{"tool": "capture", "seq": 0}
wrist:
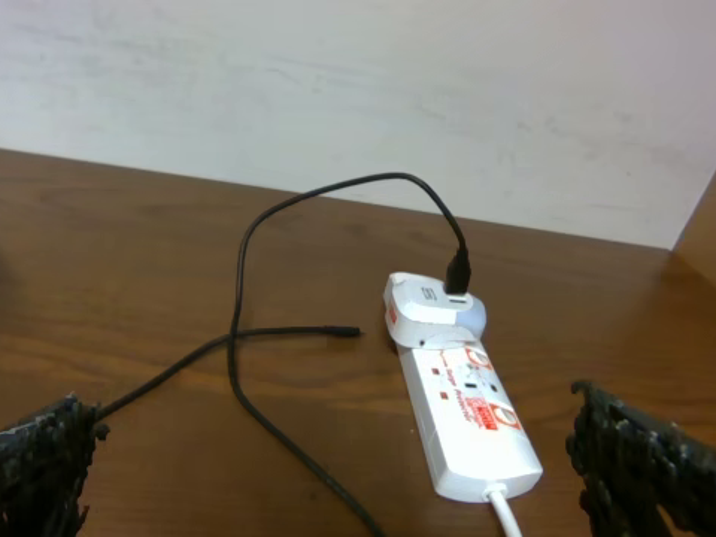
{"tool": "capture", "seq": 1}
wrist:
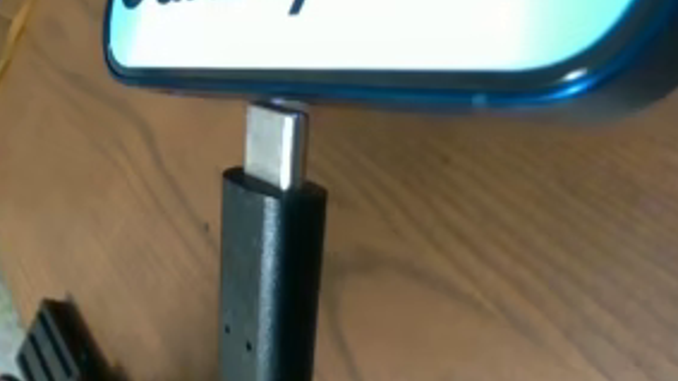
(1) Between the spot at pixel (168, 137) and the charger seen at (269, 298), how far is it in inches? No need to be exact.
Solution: 19 inches
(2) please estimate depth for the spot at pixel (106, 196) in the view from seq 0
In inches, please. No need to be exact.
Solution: 20 inches
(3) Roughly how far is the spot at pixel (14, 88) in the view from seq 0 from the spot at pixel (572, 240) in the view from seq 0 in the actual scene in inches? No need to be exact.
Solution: 28 inches
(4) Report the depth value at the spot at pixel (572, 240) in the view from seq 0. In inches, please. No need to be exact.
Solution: 26 inches
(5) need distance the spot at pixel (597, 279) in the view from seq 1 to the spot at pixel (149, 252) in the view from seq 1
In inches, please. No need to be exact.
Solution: 12 inches
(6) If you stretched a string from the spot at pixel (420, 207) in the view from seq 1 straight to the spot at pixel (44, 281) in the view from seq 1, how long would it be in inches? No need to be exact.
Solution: 16 inches
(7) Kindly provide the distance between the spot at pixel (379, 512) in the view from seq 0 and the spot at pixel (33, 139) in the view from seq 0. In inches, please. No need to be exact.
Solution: 22 inches
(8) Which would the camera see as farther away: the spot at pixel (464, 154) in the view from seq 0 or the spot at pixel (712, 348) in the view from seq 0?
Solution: the spot at pixel (464, 154) in the view from seq 0
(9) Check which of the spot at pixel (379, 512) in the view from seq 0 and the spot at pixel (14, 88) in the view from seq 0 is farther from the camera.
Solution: the spot at pixel (14, 88) in the view from seq 0
